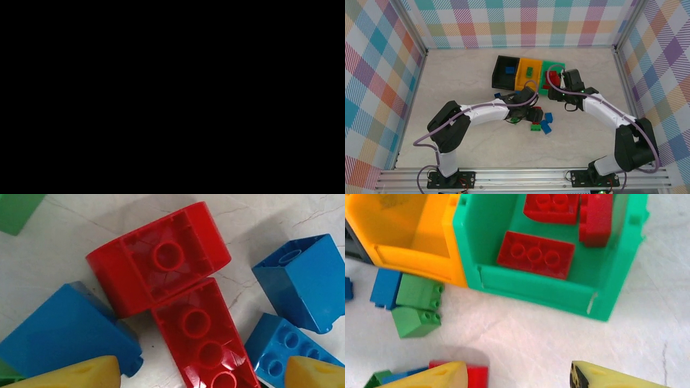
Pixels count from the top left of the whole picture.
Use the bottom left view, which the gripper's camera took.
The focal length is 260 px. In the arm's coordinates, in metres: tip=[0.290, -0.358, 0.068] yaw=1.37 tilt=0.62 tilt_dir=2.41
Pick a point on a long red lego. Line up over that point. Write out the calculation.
Long red lego: at (198, 344)
Going straight down, the gripper lands at: (183, 354)
Error right in the picture ≈ 0.006 m
Error up in the picture ≈ 0.004 m
Picture right, in the arm's axes = (cos(yaw), sin(yaw)) = (cos(1.37), sin(1.37)) = (0.199, 0.980)
Picture up, in the arm's axes = (-sin(yaw), cos(yaw)) = (-0.980, 0.199)
Move = error right × picture right + error up × picture up = 0.006 × (0.199, 0.980) + 0.004 × (-0.980, 0.199) = (-0.003, 0.007) m
Goal = tip + move = (0.290, -0.358) + (-0.003, 0.007) = (0.287, -0.351) m
Length of the move = √((-0.003)² + 0.007²) = 0.008 m
Lined up to begin with (within 0.02 m)? 0.008 < 0.02, so yes
